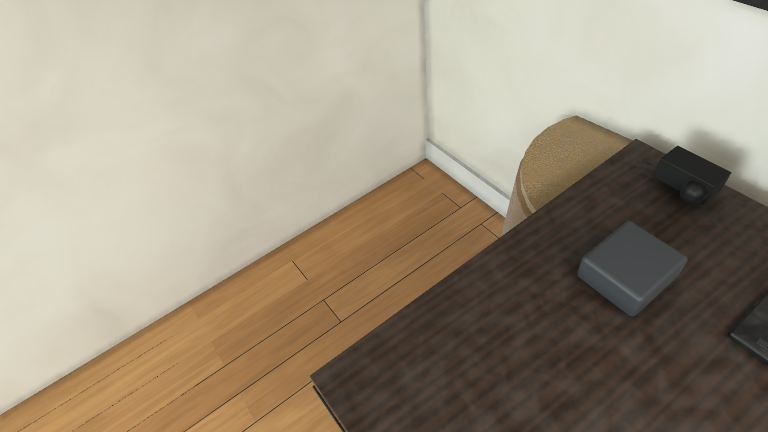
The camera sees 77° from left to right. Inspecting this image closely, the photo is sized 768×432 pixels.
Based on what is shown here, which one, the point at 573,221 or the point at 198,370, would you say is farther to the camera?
the point at 198,370

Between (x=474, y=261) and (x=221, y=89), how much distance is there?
3.337ft

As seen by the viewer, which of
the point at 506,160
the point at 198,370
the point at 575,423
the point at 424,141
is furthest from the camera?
the point at 424,141

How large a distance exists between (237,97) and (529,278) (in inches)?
44.39

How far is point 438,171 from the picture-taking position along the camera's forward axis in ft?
7.840

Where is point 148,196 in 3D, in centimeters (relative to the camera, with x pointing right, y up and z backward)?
(-79.8, 6.6, -163.0)

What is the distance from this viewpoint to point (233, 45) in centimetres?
151.0

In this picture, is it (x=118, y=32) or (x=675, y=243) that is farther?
(x=118, y=32)

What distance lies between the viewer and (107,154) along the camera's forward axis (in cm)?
146.5

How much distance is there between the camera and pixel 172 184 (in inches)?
65.33

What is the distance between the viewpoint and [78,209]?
4.946 ft

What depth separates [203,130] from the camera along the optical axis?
5.296 ft

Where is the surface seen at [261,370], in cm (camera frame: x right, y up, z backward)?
(-45.4, -57.3, -178.5)

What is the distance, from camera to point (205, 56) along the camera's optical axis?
1.476 m

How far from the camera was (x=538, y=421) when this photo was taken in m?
0.855

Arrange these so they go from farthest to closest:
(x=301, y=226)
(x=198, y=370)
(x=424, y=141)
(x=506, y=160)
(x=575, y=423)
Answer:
(x=424, y=141), (x=301, y=226), (x=506, y=160), (x=198, y=370), (x=575, y=423)

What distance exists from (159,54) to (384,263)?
1.144 m

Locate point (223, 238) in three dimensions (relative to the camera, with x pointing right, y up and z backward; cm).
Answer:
(-64.7, -9.1, -194.1)

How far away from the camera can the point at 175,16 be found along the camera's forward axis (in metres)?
1.360

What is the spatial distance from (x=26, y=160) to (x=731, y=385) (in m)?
1.747

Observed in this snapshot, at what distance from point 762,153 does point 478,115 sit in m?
1.000

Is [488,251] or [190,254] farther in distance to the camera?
[190,254]

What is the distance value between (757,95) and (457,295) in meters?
0.818
